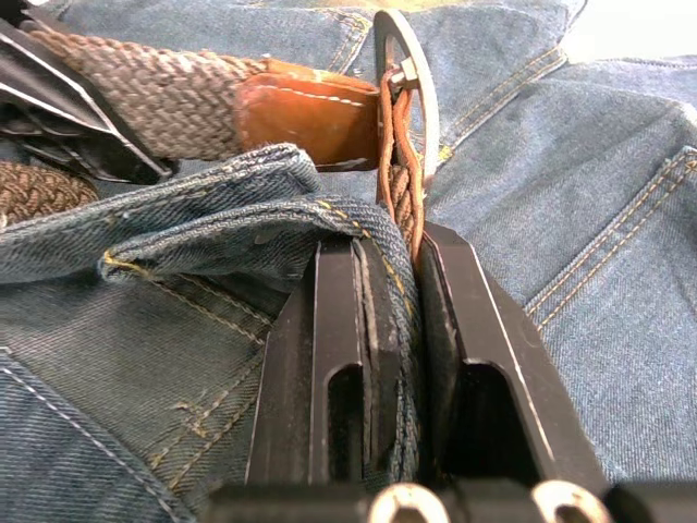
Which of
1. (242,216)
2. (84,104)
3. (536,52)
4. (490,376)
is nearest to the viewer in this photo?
(490,376)

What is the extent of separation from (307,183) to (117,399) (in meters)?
0.07

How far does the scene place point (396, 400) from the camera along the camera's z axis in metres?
0.06

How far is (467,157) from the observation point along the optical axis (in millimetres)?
189

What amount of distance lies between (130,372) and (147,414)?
0.01 metres

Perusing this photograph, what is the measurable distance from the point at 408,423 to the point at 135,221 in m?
0.07

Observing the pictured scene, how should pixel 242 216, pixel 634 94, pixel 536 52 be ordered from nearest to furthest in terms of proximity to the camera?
pixel 242 216, pixel 634 94, pixel 536 52

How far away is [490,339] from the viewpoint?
60mm

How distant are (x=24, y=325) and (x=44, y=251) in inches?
1.33

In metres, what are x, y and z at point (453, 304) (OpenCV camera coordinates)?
(0.016, 0.007, 0.063)

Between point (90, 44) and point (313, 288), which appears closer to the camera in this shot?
point (313, 288)

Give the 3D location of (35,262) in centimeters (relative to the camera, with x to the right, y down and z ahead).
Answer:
(-7.3, 0.1, 9.8)

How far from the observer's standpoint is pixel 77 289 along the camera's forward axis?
0.12m

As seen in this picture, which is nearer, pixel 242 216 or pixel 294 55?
pixel 242 216

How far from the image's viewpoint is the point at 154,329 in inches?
4.66

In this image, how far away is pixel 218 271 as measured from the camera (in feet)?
0.34

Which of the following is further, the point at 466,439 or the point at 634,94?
the point at 634,94

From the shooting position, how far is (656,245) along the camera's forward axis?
15.1cm

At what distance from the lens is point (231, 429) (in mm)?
103

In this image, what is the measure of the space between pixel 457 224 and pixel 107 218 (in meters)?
0.12

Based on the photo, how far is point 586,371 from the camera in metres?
0.13

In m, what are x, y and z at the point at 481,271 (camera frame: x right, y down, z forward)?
(0.022, 0.002, 0.070)

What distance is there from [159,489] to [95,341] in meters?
0.04
